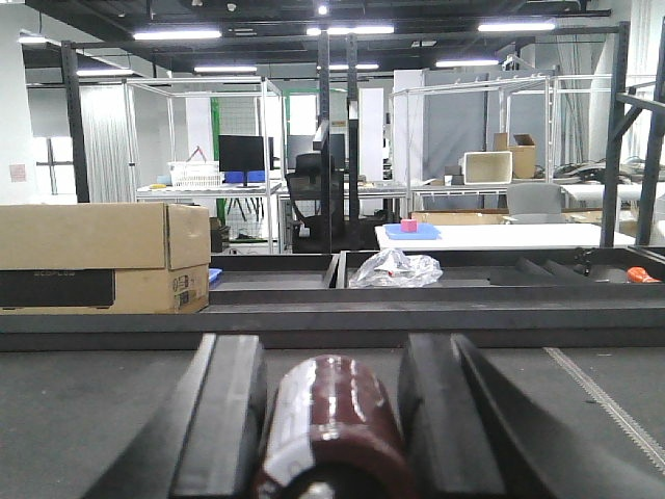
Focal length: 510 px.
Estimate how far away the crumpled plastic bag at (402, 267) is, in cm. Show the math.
Actual size: about 25.5 cm
Opposite edges: (357, 268), (439, 267)
Size in pixels = sqrt((439 - 357)^2 + (268 - 267)^2) = 82 px
Distance from the camera = focal length * actual size / size in pixels = 510 * 25.5 / 82 = 158.6 cm
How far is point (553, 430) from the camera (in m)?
0.08
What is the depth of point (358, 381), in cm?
10.1
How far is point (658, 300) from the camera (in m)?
1.16
